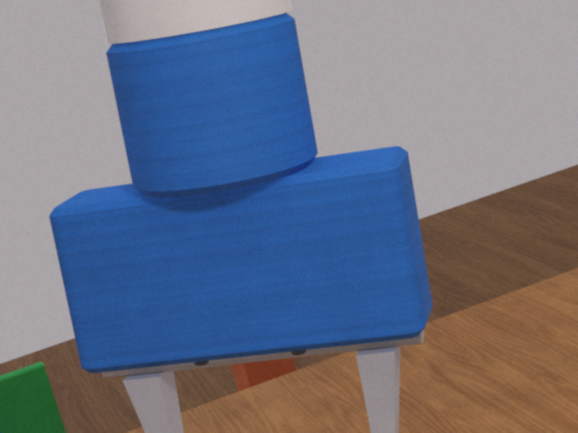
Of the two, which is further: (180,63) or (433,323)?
(433,323)

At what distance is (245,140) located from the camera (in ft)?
1.453

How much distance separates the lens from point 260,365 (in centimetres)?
282.8

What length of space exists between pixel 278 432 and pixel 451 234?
3.655 meters

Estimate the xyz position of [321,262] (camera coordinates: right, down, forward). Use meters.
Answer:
(0.011, 0.015, 0.457)

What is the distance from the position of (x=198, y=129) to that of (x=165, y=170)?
0.018 meters

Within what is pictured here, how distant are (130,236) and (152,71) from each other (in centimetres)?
5.9

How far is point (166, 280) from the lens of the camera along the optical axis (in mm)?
469

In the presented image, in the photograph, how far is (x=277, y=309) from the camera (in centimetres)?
46.4

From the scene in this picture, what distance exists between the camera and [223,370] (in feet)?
13.098

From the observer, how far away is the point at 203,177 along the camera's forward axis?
1.456 feet

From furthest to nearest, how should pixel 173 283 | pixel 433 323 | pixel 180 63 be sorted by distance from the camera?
pixel 433 323 → pixel 173 283 → pixel 180 63

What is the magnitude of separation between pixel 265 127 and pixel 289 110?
1.2 cm

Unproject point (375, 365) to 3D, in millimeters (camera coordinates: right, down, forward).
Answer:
(29, 50, 472)

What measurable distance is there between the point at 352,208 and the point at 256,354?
0.061 m

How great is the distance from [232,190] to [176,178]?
0.021m

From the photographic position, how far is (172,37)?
438 millimetres

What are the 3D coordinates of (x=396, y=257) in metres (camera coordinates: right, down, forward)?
(0.034, 0.013, 0.452)

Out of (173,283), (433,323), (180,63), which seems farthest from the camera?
(433,323)

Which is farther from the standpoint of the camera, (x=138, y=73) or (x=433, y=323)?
(x=433, y=323)

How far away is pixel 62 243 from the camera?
47.3cm

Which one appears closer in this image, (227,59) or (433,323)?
(227,59)

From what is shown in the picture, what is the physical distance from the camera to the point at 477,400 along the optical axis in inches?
41.28
